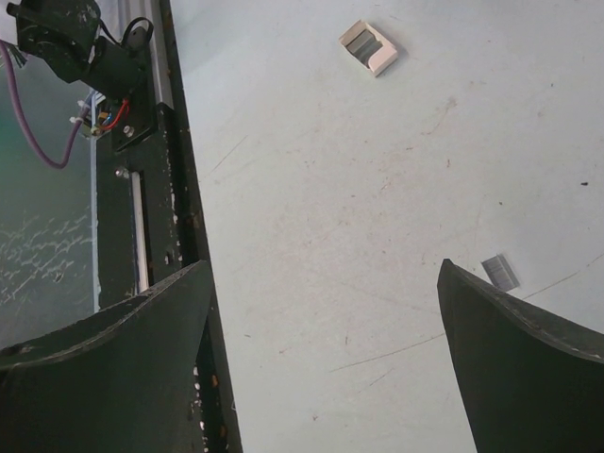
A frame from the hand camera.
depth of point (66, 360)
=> 2.7 in
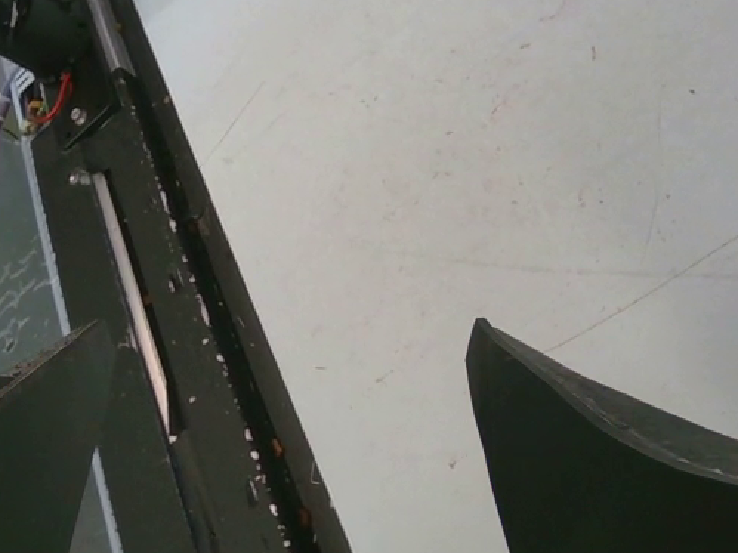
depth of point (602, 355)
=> 12.3 in
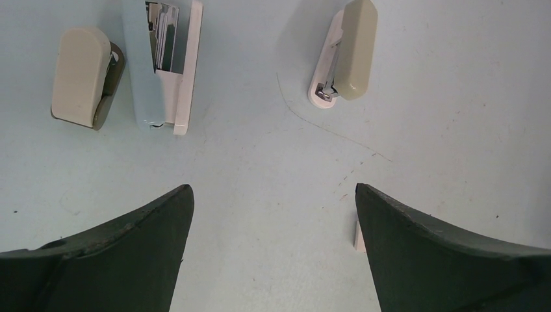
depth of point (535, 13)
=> 17.4 in
